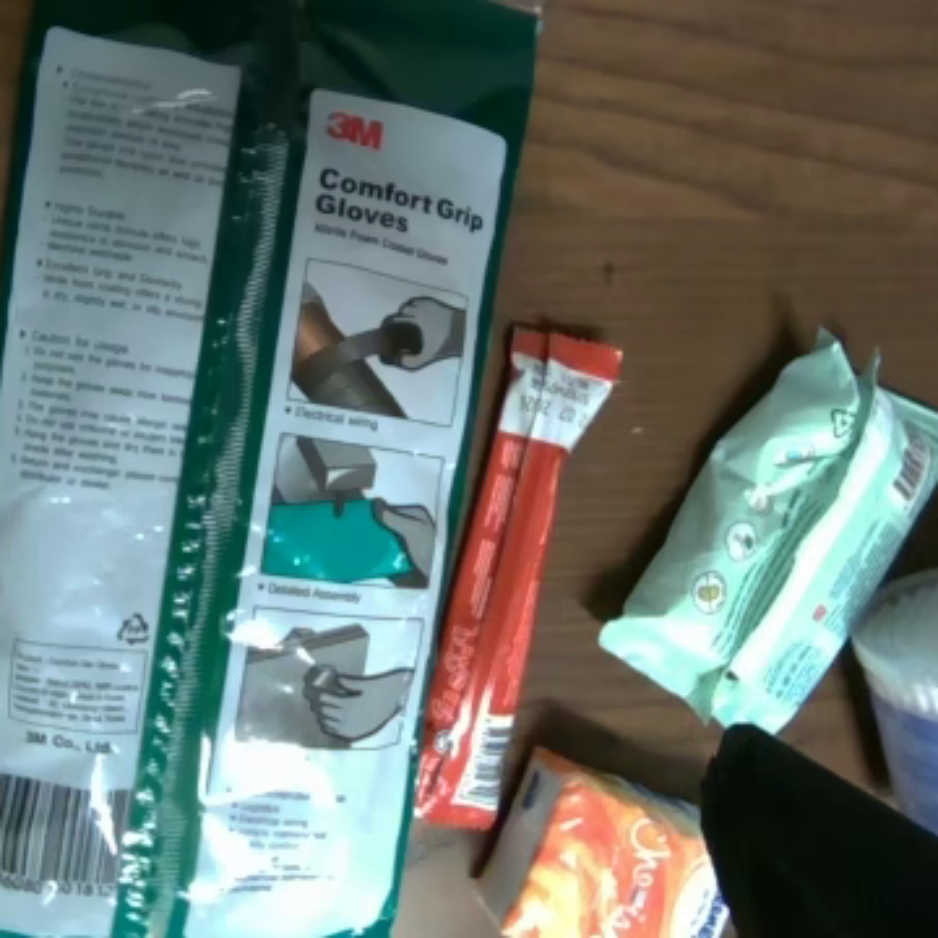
Q: Not the length, the width: how wide is the mint-green packet at (824, 467) (cm)? No need to be exact. Tell me briefly.
A: Probably around 7 centimetres.
Q: Length of the mint-green packet at (824, 467) (longest side) (cm)? No need to be exact. Answer in a sentence.
A: I'd say 12 centimetres.
